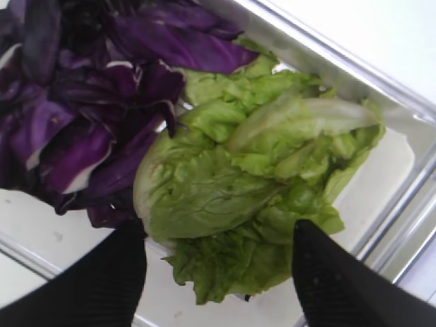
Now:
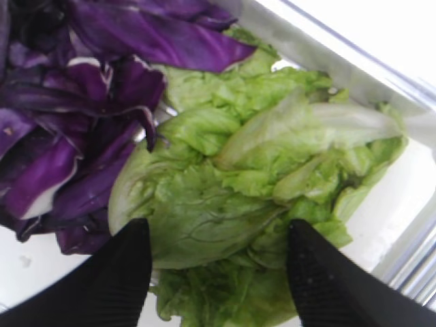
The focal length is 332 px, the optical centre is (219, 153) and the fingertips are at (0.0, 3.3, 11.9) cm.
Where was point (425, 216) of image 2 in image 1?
[401, 195]
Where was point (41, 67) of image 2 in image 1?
[84, 68]
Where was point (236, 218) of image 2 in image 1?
[242, 195]
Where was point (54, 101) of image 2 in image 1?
[95, 95]
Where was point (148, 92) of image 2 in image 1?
[170, 89]
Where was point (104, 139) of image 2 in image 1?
[131, 129]
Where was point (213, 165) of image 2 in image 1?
[223, 148]
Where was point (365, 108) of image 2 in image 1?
[348, 102]
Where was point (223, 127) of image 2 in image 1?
[232, 118]
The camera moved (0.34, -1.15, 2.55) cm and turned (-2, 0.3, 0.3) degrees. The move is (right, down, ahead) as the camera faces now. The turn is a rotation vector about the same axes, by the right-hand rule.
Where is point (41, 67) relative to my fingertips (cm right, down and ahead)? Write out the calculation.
Same point in image 1: (84, 68)
Lens distortion: small
Corrected for the turn = (84, 68) rotated by (2, -0.3, -0.3) degrees = (80, 56)
Parallax in x = 80 - 41 = 39 px
Pixels from centre = 80 - 219 = -139 px
Depth = (focal length * move right - pixels from centre * move ahead) / parallax = (332 * 0.34 - (-139) * 2.55) / 39 = (112.88 - (-354.45)) / 39 = 467.33 / 39 = 12.0 cm
Right of the camera = (x - centre x) * depth / focal length = (41 - 219) * 12.0 / 332 = -6.4 cm
Down from the camera = (y - centre y) * depth / focal length = (67 - 153) * 12.0 / 332 = -3.1 cm
Offset = (right, down, depth) - fingertips = (-6.4, -3.1, 12.0) - (0.0, 3.3, 11.9) = (-6.4, -6.4, 0.1) cm
Would the fingertips close on that exact spot? no
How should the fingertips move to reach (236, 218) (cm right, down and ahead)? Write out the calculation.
Same point in image 1: (242, 195)
Lens distortion: small
Corrected for the turn = (242, 195) rotated by (2, -0.3, -0.3) degrees = (240, 183)
Parallax in y = 183 - 218 = -35 px
Pixels from centre = 183 - 153 = 30 px
Depth = (focal length * move down - pixels from centre * move ahead) / parallax = (332 * (-1.15) - 30 * 2.55) / (-35) = (-381.8 - 76.5) / (-35) = -458.3 / (-35) = 13.1 cm
Right of the camera = (x - centre x) * depth / focal length = (236 - 219) * 13.1 / 332 = 0.7 cm
Down from the camera = (y - centre y) * depth / focal length = (218 - 153) * 13.1 / 332 = 2.6 cm
Offset = (right, down, depth) - fingertips = (0.7, 2.6, 13.1) - (0.0, 3.3, 11.9) = (0.7, -0.7, 1.2) cm
Would the fingertips close on that exact spot? maybe
